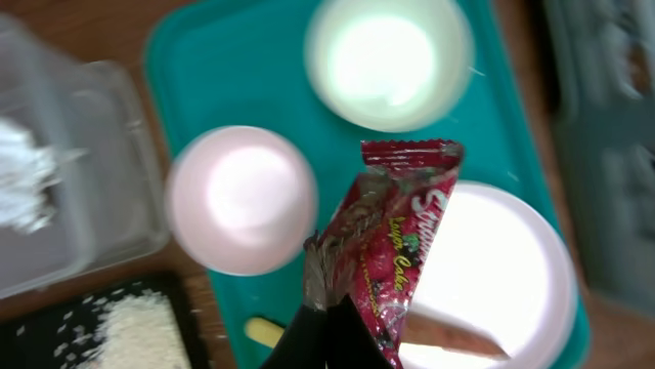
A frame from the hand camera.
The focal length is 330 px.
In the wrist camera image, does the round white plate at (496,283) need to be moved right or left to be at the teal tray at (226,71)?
Left

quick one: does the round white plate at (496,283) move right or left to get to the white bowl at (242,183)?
Left

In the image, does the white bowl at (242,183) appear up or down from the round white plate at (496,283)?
Up

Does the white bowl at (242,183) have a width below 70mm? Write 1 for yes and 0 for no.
0

